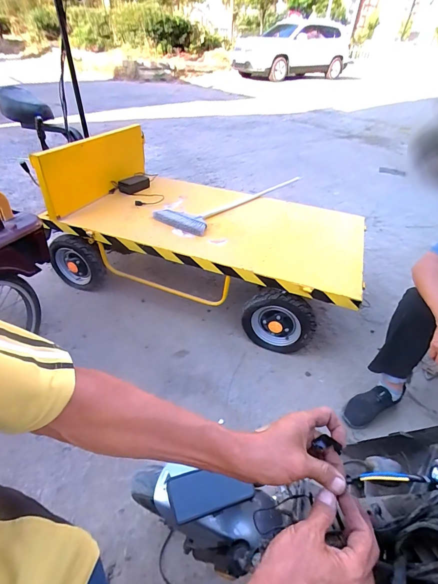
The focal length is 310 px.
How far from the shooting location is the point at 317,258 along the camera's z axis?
1.513 meters

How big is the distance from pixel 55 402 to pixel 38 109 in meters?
1.478

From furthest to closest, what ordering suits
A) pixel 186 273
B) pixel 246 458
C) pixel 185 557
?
pixel 186 273 → pixel 185 557 → pixel 246 458

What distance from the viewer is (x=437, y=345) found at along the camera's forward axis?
32.77 inches

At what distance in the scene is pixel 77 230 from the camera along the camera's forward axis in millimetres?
1368

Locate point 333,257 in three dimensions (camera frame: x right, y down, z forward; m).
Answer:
(0.551, -0.167, 1.493)

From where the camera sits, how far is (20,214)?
1.081 meters

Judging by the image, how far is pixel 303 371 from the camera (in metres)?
1.309

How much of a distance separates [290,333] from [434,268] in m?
0.567

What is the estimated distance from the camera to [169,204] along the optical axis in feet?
5.254

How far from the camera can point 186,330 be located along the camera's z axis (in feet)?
4.781

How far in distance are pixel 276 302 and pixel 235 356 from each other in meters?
0.294

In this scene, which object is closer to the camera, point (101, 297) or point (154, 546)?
point (154, 546)

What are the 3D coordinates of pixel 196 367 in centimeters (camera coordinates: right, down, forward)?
(-9.5, 32.0, 132.4)

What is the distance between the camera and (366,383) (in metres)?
1.279

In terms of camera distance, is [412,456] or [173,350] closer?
[412,456]

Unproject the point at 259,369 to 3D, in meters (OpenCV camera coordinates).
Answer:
(0.172, 0.327, 1.317)

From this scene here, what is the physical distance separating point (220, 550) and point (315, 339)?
0.993m

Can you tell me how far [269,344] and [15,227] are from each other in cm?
106.3

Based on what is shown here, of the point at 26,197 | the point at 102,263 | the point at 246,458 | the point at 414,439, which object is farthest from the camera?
the point at 26,197

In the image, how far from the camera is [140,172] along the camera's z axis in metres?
1.676

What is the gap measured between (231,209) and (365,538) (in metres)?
1.444

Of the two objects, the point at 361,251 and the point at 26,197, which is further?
the point at 26,197
